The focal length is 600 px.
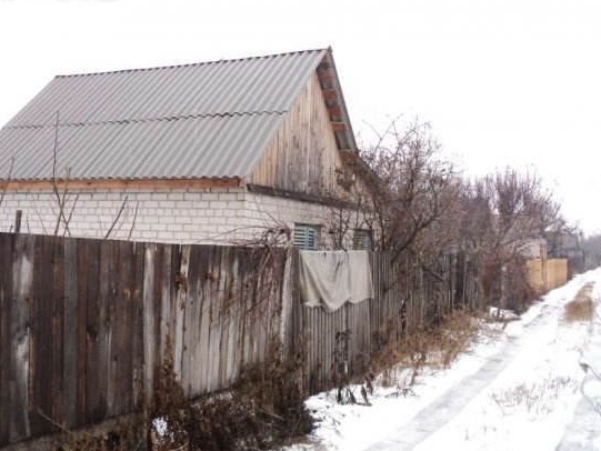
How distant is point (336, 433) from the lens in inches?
252

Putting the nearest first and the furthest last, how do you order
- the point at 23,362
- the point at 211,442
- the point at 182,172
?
the point at 23,362
the point at 211,442
the point at 182,172

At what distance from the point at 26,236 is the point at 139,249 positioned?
3.97 ft

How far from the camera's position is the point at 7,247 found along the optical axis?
13.1ft

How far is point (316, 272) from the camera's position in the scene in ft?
26.4

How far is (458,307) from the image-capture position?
642 inches

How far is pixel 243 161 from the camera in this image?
10.2m

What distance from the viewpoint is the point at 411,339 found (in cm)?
1104

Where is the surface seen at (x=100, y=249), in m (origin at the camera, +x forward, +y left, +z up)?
(4.79, 1.62, -0.19)

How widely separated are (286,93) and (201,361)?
289 inches

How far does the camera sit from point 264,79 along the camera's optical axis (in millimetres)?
13020

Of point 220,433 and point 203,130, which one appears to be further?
point 203,130

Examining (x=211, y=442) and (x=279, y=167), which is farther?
(x=279, y=167)

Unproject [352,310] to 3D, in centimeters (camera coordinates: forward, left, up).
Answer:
(936, -81, -132)

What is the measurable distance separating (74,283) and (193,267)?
4.88ft

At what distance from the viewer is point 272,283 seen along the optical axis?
23.2 feet

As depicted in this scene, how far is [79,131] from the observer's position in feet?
43.0

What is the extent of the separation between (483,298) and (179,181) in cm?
1187

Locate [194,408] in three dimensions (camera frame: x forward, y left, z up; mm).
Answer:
(5440, 959, -1658)

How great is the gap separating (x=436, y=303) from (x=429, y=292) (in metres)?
0.75

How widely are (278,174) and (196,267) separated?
5630 millimetres

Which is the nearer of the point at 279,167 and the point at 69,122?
the point at 279,167

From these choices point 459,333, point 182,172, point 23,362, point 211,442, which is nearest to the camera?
point 23,362
